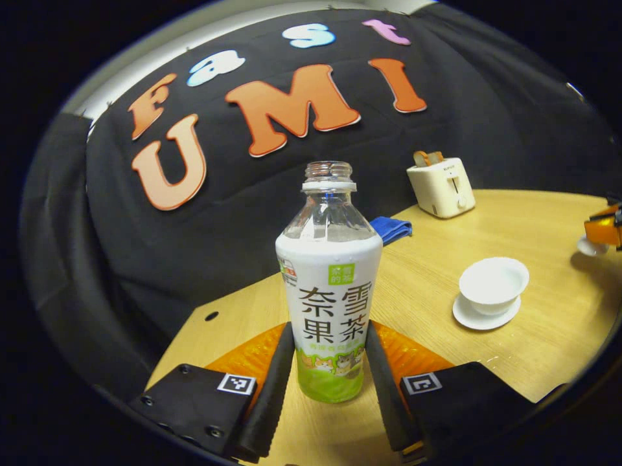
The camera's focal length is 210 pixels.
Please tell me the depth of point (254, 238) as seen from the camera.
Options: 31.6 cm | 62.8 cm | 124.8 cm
62.8 cm
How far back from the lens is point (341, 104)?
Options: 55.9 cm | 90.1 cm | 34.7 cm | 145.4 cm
55.9 cm
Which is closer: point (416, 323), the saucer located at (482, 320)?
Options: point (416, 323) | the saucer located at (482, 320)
the saucer located at (482, 320)
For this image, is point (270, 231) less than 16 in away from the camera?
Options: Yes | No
No
